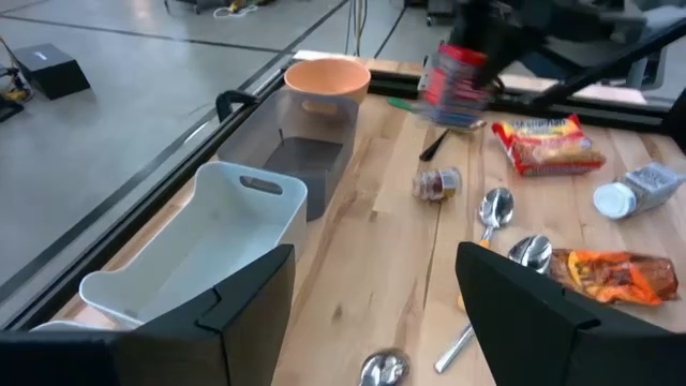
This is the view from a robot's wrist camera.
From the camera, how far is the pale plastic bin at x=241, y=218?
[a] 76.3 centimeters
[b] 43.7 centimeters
[b] 43.7 centimeters
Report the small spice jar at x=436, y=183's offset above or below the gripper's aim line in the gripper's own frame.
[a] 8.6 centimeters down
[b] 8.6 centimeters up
[a] 8.6 centimeters down
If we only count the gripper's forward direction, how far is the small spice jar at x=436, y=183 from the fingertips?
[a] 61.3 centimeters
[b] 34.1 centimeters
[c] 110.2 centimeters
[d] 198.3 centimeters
[b] 34.1 centimeters
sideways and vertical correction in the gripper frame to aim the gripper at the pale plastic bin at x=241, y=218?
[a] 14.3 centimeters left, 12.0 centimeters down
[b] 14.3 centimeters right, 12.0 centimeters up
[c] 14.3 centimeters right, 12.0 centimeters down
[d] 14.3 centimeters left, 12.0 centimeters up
[a] 14.3 centimeters left, 12.0 centimeters down
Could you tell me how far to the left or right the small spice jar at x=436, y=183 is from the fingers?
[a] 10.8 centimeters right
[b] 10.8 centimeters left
[a] 10.8 centimeters right
